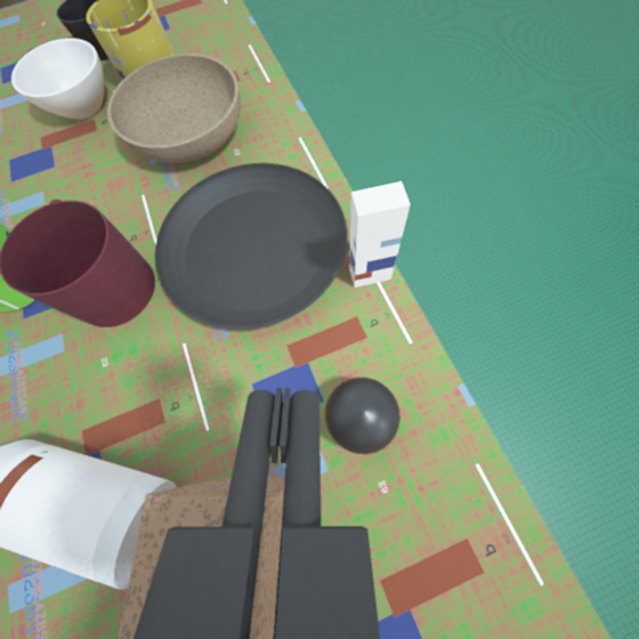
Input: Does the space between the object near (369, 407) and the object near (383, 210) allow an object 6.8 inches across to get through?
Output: No
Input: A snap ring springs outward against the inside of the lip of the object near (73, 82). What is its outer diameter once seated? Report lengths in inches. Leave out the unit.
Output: 3.7
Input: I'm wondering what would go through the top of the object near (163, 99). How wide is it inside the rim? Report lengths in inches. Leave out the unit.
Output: 5.5
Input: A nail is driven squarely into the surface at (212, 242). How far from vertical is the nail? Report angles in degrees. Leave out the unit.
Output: 0
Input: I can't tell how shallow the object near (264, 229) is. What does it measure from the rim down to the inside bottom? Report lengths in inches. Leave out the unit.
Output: 0.6
